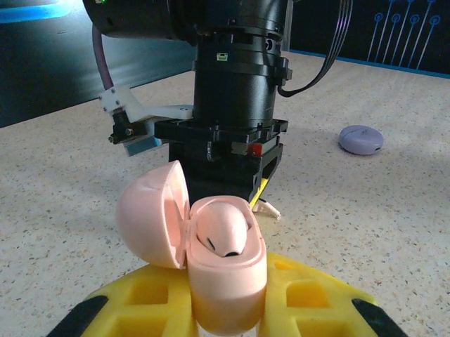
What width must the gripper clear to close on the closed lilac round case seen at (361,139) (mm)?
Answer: 49 mm
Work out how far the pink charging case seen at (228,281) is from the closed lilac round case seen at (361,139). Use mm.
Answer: 309 mm
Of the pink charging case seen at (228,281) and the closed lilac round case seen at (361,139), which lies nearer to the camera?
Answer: the pink charging case
